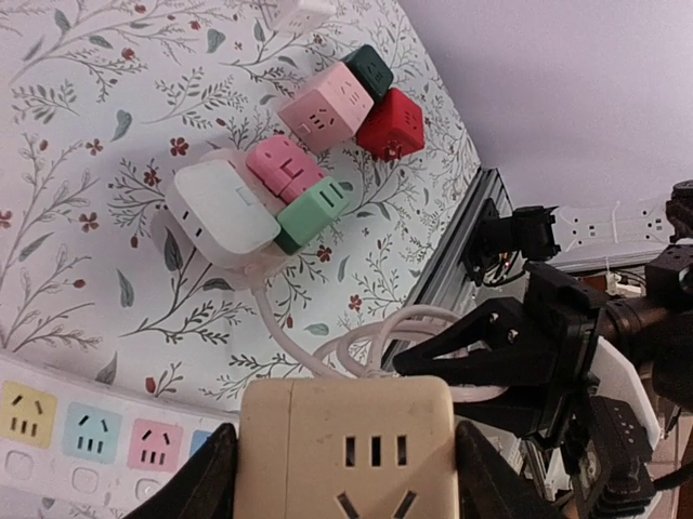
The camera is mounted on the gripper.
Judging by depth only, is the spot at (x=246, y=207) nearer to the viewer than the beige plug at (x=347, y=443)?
Nope.
